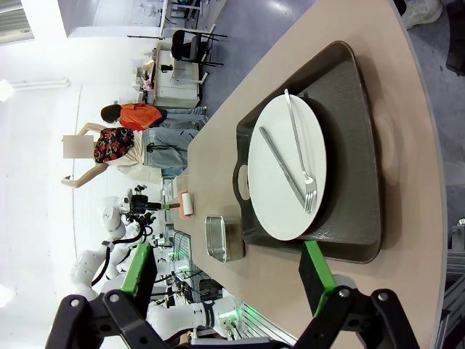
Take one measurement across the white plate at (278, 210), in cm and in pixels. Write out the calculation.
Actual size ≈ 23.2 cm
Edges: (287, 106), (287, 239)
Size in the image = 239 − 106 = 133 px
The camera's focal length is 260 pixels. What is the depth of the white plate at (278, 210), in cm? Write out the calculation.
Depth = focal length × actual size ÷ size in the image = 260 × 23.2 ÷ 133 = 45.4 cm
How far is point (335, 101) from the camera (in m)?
0.355
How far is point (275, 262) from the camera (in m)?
0.521
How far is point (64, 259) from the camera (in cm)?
394.5
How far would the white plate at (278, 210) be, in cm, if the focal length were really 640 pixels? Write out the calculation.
Depth = focal length × actual size ÷ size in the image = 640 × 23.2 ÷ 133 = 111.6 cm
